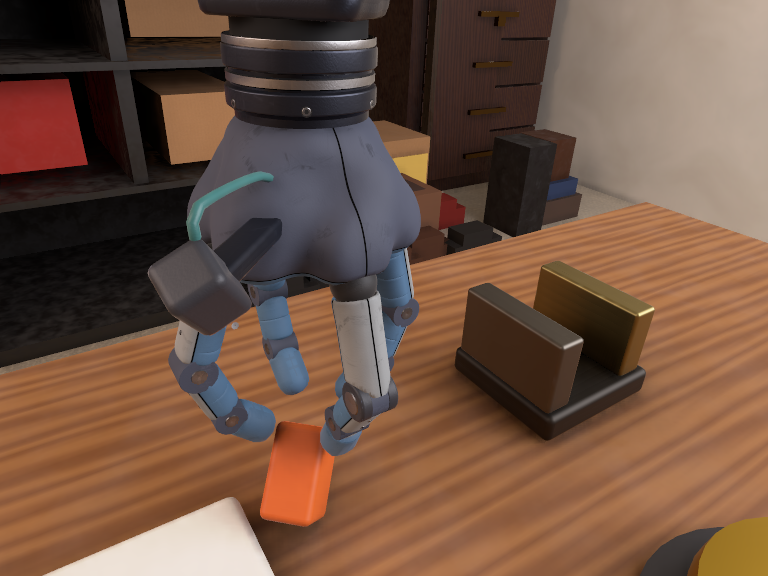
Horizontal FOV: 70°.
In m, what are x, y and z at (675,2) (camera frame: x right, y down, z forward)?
(1.389, -1.360, 2.590)

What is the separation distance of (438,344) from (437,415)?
9.0 cm

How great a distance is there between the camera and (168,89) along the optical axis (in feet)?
5.386

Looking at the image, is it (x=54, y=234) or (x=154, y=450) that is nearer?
(x=154, y=450)

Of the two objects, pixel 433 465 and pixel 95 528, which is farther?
pixel 433 465

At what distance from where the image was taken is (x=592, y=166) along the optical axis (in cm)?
318.1

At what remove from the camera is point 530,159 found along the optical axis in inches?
92.64

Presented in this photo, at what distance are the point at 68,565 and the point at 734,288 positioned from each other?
632 mm

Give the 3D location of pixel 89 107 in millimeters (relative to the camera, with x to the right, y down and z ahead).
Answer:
(-1080, -662, 1993)

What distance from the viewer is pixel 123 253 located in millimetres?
2118

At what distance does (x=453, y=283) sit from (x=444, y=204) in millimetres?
2006

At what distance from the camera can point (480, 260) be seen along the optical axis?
0.621 m

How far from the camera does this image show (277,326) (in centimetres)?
30.8

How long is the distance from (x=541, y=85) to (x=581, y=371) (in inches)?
121.26

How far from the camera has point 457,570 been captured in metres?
0.286

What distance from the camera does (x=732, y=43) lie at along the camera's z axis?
2.433 meters

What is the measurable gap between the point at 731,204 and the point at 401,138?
5.306ft

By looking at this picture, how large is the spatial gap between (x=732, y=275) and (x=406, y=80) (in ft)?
7.608

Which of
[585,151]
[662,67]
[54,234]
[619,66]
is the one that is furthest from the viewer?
[585,151]

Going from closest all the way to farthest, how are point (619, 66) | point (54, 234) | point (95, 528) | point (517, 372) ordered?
point (95, 528)
point (517, 372)
point (54, 234)
point (619, 66)

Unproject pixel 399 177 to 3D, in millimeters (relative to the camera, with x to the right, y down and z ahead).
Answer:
(6, -45, 222)

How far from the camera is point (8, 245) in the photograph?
80.10 inches

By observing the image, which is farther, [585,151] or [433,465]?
[585,151]
